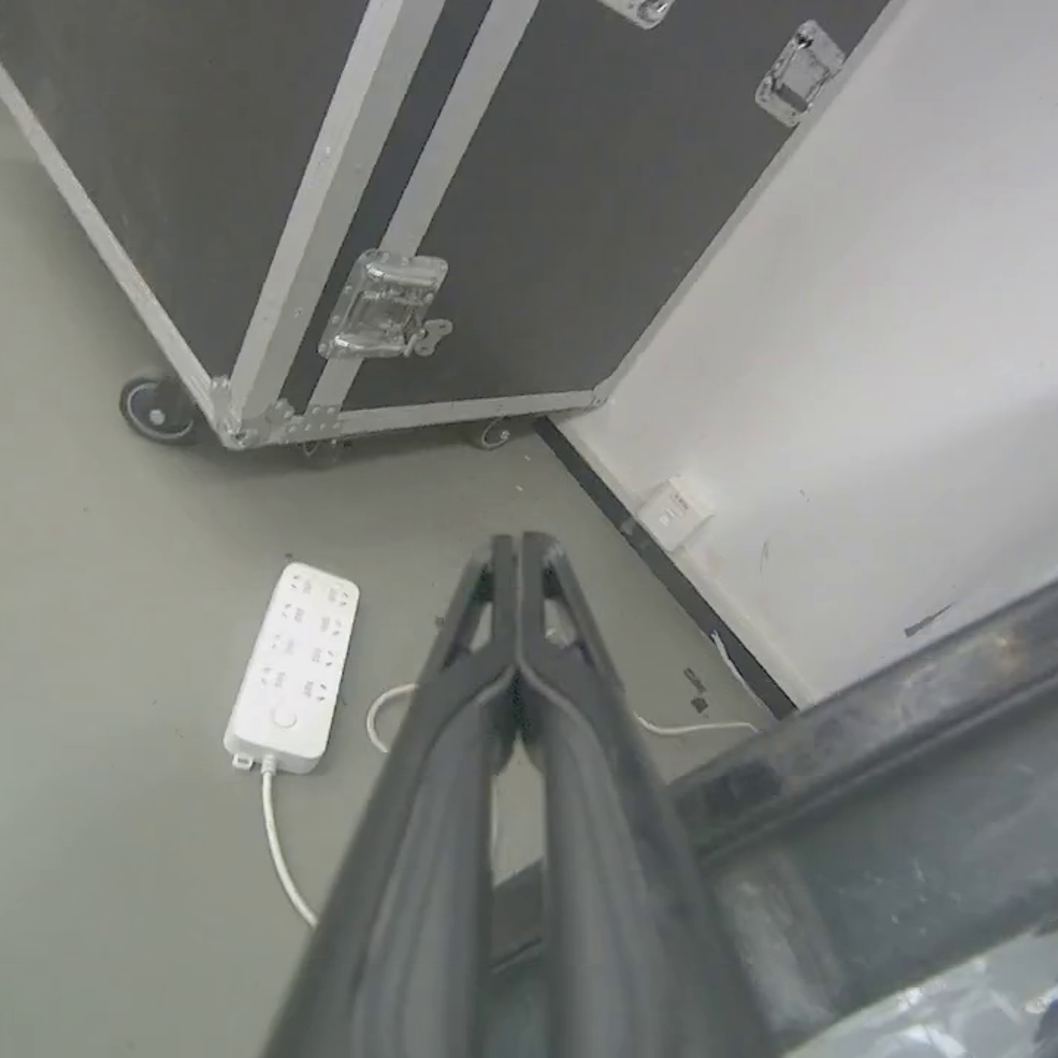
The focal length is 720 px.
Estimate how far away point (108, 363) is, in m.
1.019
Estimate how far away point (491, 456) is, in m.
1.336
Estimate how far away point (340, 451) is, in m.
1.123
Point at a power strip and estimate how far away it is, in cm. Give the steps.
Position in the image: (279, 722)
Opposite edges: (251, 659), (338, 689)
Size in pixels = sqrt((338 - 251)**2 + (689 - 659)**2) = 92 px
Real size ~ 9.7 cm
Distance from the camera = focal length * real size / size in pixels = 720 * 9.7 / 92 = 75.9 cm
